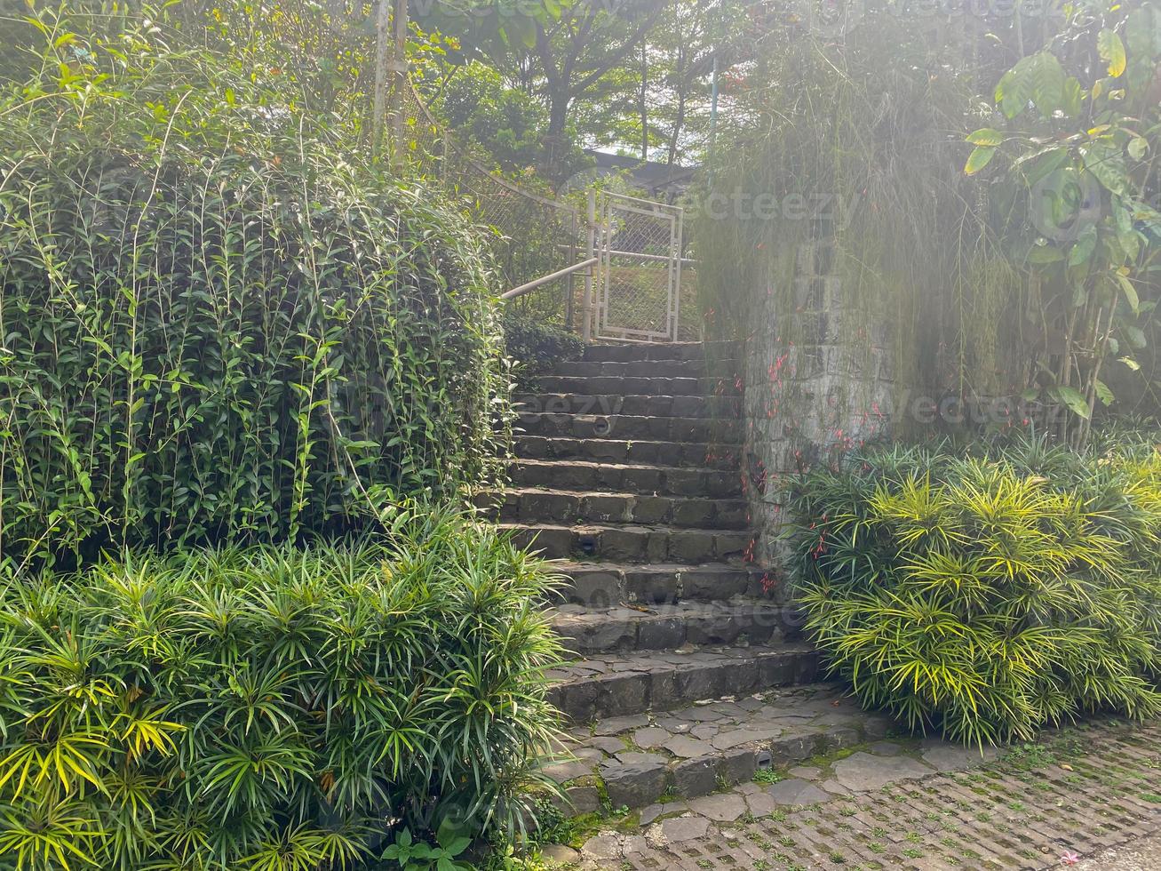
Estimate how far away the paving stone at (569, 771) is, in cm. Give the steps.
Opposite edges: (547, 776), (587, 765)
Physical span ≈ 14.5 cm
Span in pixels = √((587 - 547)² + (776 - 765)²) = 41 px
Focal length ≈ 780 px
Distance from the camera = focal length · physical span / span in pixels = 780 · 14.5 / 41 = 275.9 cm
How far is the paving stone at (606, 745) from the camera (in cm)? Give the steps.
Opposite edges: (590, 743), (627, 746)
Physical span ≈ 14.2 cm
Span in pixels = √((627 - 590)² + (746 - 743)²) = 37 px
Distance from the camera = focal length · physical span / span in pixels = 780 · 14.2 / 37 = 299.4 cm
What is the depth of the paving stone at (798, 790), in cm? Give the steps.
Opposite edges: (768, 794), (826, 792)
Physical span ≈ 21.9 cm
Span in pixels = √((826 - 768)² + (794 - 792)²) = 58 px
Distance from the camera = focal length · physical span / span in pixels = 780 · 21.9 / 58 = 294.5 cm
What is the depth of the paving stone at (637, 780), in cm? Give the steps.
Opposite edges: (602, 780), (666, 780)
Physical span ≈ 23.1 cm
Span in pixels = 666 - 602 = 64 px
Distance from the camera = focal length · physical span / span in pixels = 780 · 23.1 / 64 = 281.5 cm
